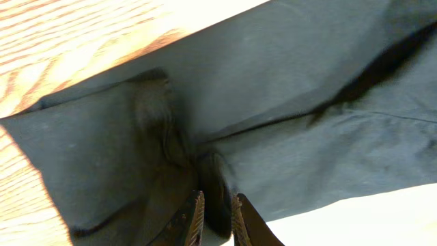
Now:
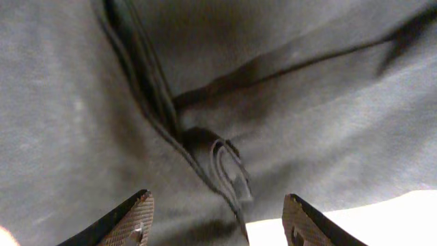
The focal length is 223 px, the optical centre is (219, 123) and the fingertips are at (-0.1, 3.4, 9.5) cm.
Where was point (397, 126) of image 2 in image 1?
[323, 157]
